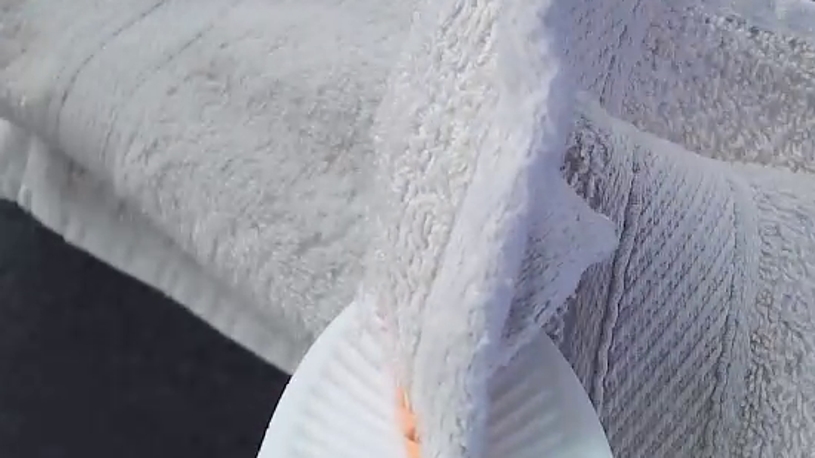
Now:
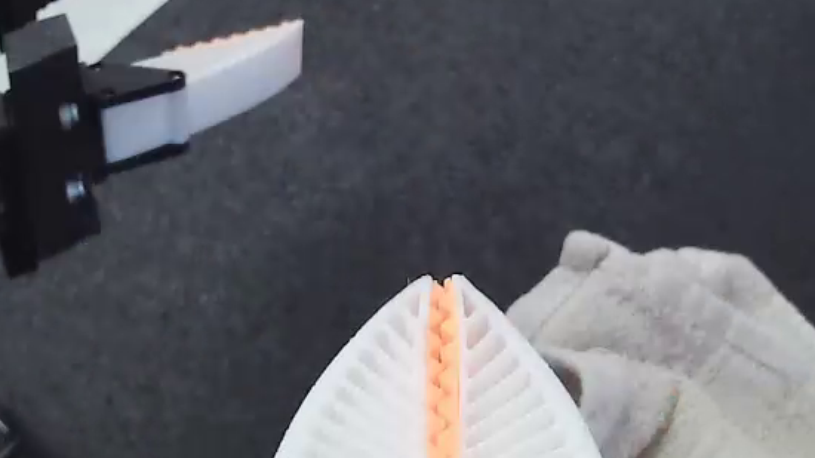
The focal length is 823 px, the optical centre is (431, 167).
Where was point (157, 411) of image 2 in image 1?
out of view
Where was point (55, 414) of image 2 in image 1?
out of view
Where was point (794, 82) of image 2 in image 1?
out of view
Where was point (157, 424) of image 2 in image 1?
out of view
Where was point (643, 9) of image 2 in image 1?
out of view
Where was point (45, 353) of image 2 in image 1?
out of view
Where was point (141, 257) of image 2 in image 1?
out of view
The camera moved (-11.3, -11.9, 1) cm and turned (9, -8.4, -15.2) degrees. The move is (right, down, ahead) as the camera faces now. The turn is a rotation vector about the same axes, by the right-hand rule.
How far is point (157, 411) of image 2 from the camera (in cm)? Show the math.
In image 1: out of view, so can't triangulate
Depth by eye ≈ 30.1 cm
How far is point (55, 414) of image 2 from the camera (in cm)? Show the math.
In image 1: out of view, so can't triangulate
Depth by eye ≈ 31.1 cm
